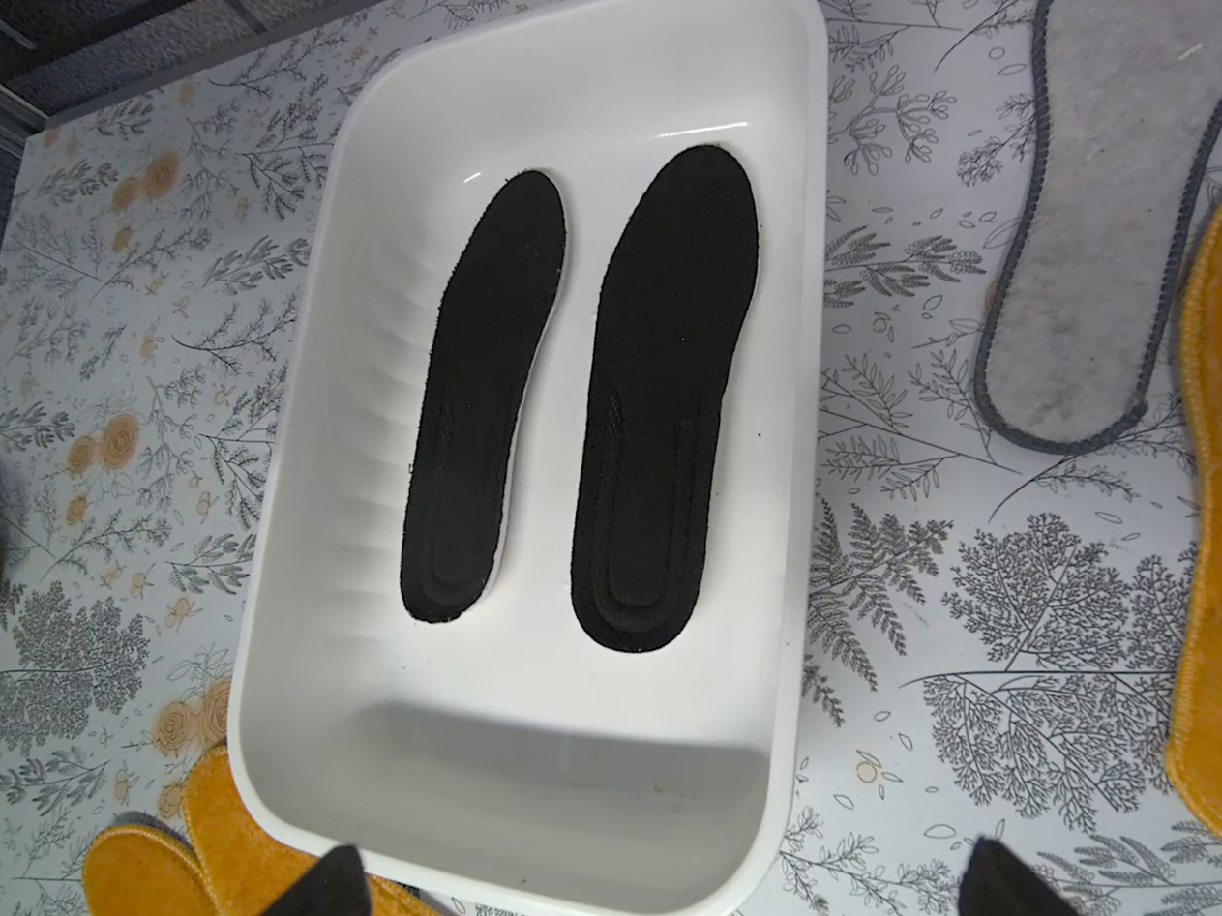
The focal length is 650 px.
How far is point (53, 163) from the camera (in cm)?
56.5
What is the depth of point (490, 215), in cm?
36.3
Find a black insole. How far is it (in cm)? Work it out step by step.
Pixel: (504, 280)
Opposite edges: (425, 620), (527, 171)
Size in the image = √((527 - 425)² + (620 - 171)²) = 460 px
Real size ≈ 23.3 cm
Depth = focal length · real size / size in the image = 650 · 23.3 / 460 = 32.9 cm
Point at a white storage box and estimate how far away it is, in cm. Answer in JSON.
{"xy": [536, 773], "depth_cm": 30.5}
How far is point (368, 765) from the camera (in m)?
0.314
